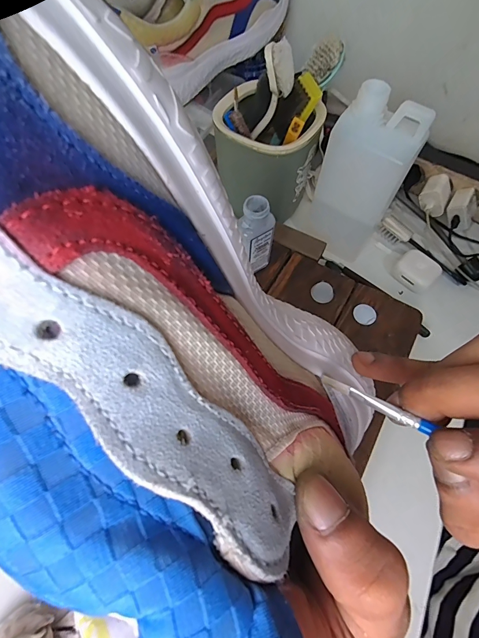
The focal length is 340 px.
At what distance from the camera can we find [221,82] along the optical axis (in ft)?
1.62

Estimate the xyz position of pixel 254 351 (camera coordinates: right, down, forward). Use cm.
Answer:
(0.5, 1.0, 10.1)

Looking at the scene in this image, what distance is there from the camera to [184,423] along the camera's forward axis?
0.241ft

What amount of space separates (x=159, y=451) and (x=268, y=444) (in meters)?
0.04

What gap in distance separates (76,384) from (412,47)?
0.66m

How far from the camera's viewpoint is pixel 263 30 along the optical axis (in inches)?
17.83

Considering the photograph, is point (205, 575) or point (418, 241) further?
point (418, 241)

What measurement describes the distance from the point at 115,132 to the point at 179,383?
60mm

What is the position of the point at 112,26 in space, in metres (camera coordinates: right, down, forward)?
(-0.030, -0.070, 0.080)

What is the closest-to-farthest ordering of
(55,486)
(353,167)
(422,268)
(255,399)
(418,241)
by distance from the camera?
(55,486)
(255,399)
(353,167)
(422,268)
(418,241)

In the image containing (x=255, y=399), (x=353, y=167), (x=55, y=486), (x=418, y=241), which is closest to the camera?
(x=55, y=486)

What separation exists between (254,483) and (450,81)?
66.4 cm

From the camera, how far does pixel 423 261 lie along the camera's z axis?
456mm

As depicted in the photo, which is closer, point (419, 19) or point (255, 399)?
point (255, 399)

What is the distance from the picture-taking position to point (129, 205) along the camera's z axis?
2.90 inches

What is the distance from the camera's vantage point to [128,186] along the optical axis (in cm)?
7.7

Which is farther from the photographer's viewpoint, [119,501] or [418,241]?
[418,241]

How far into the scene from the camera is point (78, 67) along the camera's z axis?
0.07m

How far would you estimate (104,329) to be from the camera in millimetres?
65

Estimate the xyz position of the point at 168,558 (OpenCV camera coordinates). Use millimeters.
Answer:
(-13, 44, 63)

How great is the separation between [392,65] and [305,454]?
2.093 ft

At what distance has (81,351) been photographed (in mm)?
63

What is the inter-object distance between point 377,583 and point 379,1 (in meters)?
0.67
